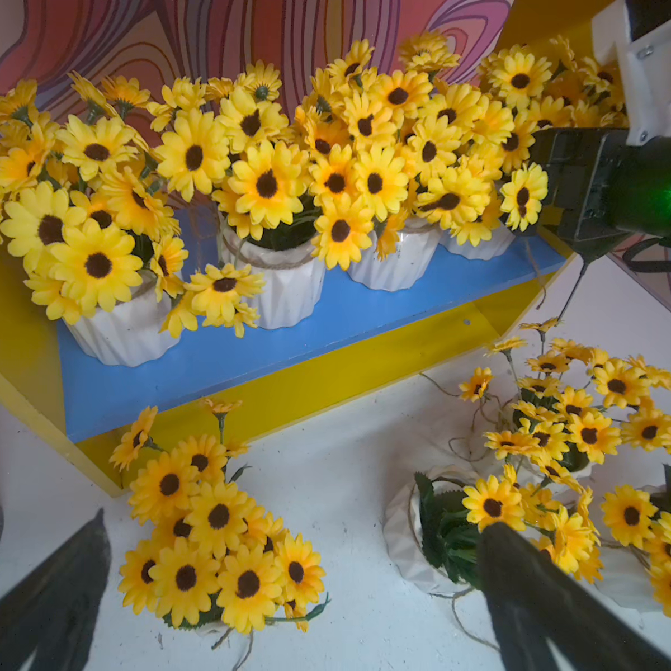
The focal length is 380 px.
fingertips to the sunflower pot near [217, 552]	13.5 centimeters
